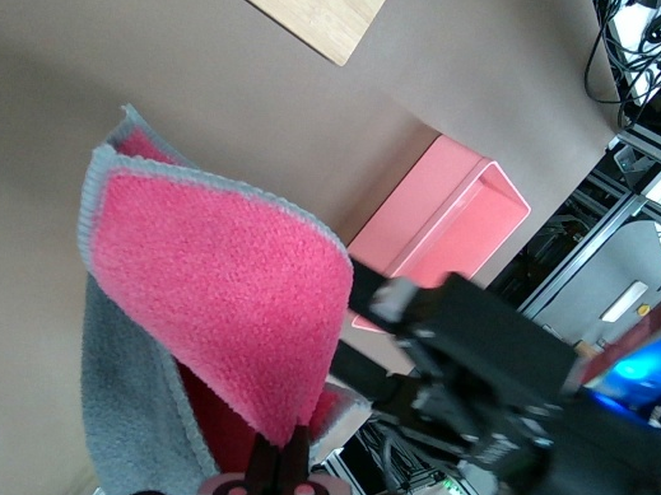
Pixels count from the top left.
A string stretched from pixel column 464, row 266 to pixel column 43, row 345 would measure 729 millimetres.
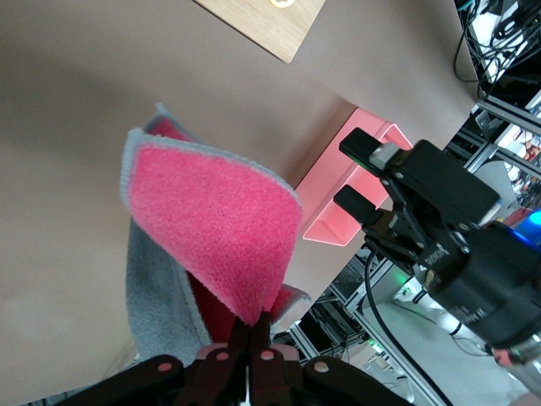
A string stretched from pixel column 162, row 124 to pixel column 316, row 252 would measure 1053 millimetres.
